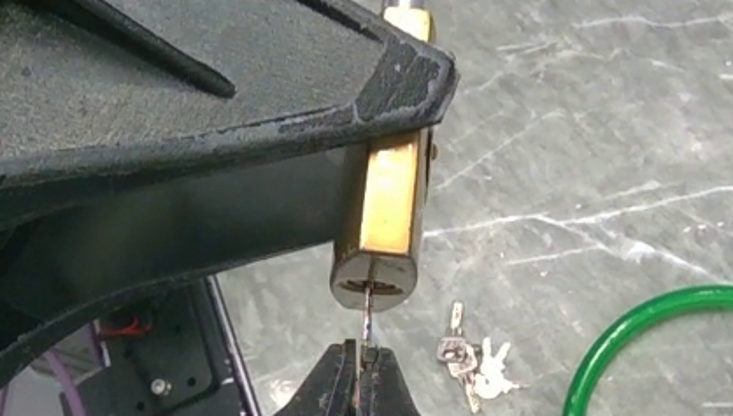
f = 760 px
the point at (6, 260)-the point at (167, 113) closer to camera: The point at (167, 113)
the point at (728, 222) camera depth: 45.5 cm
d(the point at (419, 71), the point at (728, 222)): 39.1 cm
